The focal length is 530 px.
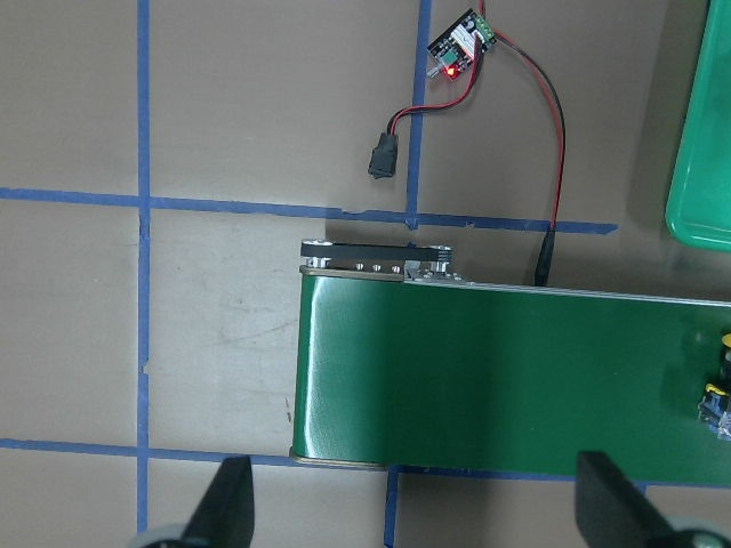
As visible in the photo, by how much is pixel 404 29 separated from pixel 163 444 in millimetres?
436

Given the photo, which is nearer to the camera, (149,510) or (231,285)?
(231,285)

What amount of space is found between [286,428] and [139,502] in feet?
0.532

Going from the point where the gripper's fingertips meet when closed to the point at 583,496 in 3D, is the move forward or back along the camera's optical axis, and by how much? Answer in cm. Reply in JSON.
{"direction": "back", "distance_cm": 2.0}

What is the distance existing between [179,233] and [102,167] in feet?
0.289

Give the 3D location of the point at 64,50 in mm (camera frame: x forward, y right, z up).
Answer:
(453, -261, 194)

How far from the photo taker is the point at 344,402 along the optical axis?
0.418m

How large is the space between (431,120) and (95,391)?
1.298 feet

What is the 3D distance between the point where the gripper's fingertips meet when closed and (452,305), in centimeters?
25.7

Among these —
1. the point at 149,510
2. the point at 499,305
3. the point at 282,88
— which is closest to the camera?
the point at 499,305

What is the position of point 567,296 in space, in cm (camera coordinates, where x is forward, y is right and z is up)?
(40.9, 15.3, -1.6)

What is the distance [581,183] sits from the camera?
0.467m

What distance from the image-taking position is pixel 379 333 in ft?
1.352

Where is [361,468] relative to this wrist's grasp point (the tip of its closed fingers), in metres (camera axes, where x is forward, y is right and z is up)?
(0.344, -0.019, -0.126)

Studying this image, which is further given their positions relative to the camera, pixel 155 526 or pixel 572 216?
pixel 155 526

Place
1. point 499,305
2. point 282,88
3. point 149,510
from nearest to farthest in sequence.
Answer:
point 499,305, point 282,88, point 149,510

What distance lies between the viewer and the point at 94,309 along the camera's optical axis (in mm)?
485

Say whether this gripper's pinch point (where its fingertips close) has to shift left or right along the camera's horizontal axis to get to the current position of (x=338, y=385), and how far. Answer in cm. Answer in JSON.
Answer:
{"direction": "left", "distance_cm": 3.6}

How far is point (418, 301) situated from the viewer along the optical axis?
1.343 ft

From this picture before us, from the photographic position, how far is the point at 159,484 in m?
0.508

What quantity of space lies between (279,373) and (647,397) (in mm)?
313

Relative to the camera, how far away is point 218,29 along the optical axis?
0.450 metres

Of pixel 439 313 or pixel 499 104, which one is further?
pixel 499 104

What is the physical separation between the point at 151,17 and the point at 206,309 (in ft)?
0.839

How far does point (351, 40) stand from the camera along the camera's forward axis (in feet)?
1.479

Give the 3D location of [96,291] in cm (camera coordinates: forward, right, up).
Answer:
(48.2, -24.8, -1.4)

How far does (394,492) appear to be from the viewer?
50.7 centimetres
